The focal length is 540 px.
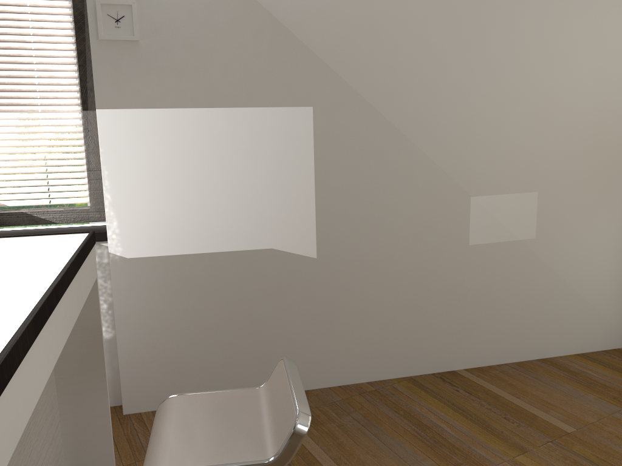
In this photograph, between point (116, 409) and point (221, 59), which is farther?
point (116, 409)

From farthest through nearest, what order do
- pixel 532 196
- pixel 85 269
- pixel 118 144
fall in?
pixel 532 196 → pixel 118 144 → pixel 85 269

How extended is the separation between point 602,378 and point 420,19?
2422 mm

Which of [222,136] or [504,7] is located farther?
[504,7]

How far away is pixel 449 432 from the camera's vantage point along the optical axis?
277cm

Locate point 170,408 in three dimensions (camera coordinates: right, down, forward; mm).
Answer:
(-420, 523, 1609)

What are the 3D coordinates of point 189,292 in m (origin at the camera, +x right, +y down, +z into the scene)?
(-0.66, 0.32, 2.93)

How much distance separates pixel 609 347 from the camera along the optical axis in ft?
12.3

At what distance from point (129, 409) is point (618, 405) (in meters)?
2.72

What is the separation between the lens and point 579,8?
318cm

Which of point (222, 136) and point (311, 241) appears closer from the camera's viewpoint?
point (222, 136)

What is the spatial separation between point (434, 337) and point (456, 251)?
0.56 meters

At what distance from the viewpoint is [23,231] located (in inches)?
113

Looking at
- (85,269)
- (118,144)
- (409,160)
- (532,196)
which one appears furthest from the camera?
(532,196)

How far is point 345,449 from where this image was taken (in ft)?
8.62

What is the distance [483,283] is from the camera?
3378mm

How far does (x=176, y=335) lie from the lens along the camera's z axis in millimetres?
2953

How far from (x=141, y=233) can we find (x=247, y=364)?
0.96 meters

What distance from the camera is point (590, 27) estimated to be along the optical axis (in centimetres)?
322

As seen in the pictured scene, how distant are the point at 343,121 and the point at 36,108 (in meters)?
1.64

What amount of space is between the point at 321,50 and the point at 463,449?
2.15 m

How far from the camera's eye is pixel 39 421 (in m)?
2.03

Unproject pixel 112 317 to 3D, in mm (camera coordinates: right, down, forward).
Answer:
(-1093, 466, 2959)
